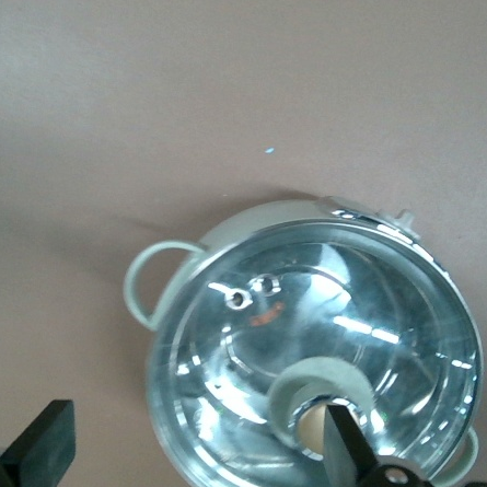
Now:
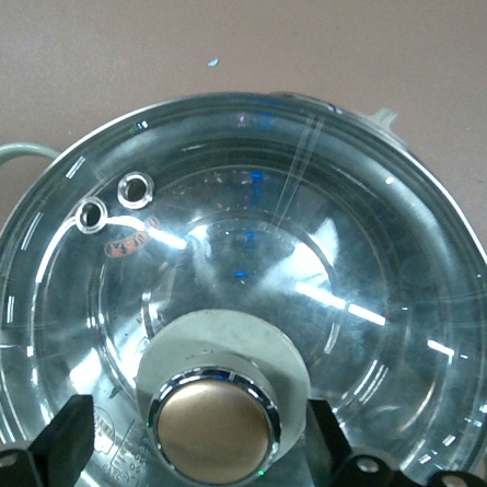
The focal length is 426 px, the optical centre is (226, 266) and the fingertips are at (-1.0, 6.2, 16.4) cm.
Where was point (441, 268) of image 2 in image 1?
[435, 307]
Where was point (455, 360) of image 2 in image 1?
[447, 367]
